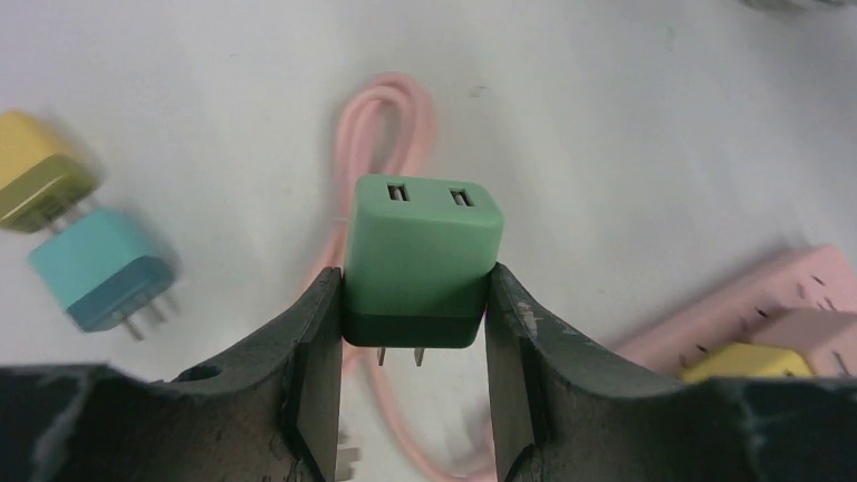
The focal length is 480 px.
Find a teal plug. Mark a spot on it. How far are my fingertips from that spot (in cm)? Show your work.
Where the fingertips would meet: pixel (418, 276), depth ~ 14.9 cm
Teal plug: pixel (425, 231), depth ~ 12.5 cm
Forward = object depth - fingertip depth = 12.5 - 14.9 = -2.4 cm
Right of the fingertips ~ 0.2 cm
Down from the fingertips ~ -1.5 cm
Straight-line distance = sqrt(forward**2 + right**2 + down**2) = sqrt((-2.4)**2 + 0.2**2 + (-1.5)**2) = 2.8 cm
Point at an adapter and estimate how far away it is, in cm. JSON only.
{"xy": [839, 339], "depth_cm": 21.1}
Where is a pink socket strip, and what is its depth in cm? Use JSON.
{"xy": [806, 280], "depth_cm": 26.6}
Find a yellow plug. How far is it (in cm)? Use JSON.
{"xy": [25, 177], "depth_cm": 21.8}
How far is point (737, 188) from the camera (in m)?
0.301
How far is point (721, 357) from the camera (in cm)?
23.2
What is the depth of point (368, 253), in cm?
12.6
